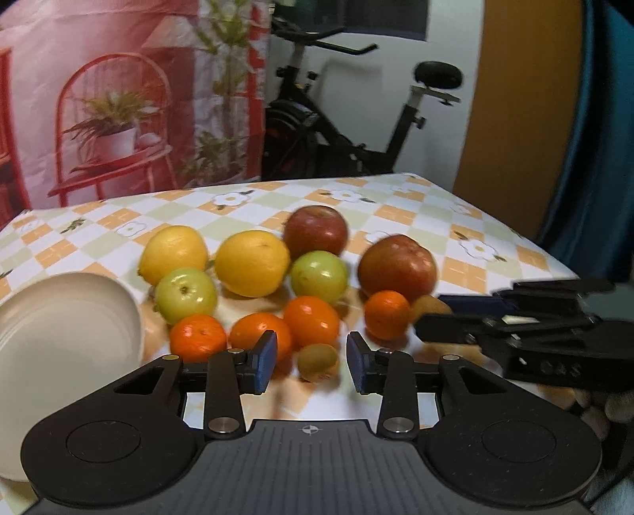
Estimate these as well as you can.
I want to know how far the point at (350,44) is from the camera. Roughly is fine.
118cm.
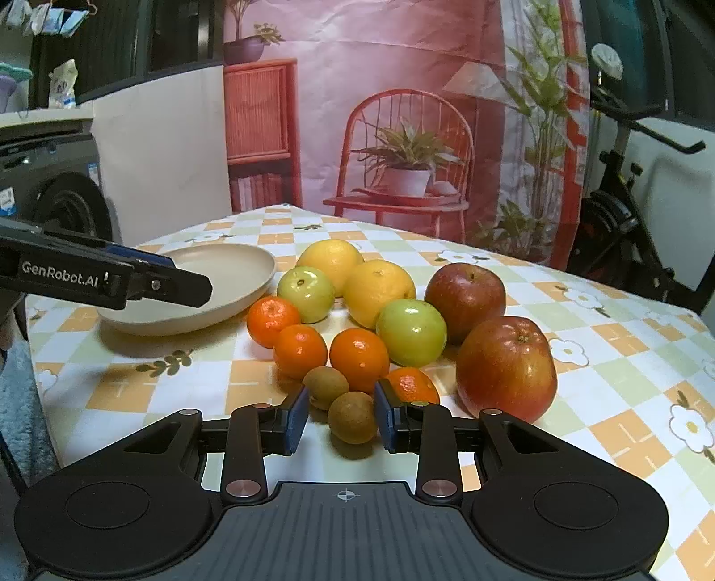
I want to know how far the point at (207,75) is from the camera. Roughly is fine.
94cm.
